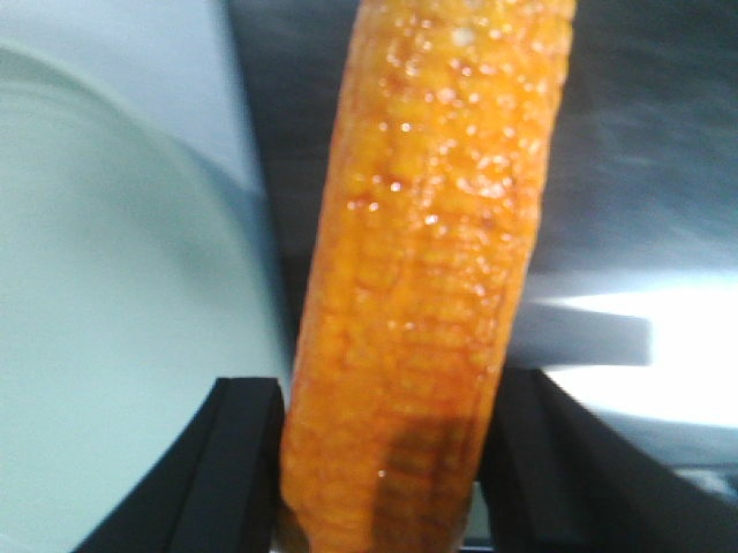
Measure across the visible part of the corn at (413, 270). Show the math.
Actual span ~ 3.6 cm
Endpoints: (314, 252), (520, 290)
Span in the image = sqrt((520 - 314)**2 + (290 - 252)**2) = 209 px
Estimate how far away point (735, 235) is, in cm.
14.5
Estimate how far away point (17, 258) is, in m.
0.202
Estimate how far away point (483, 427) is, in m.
0.098
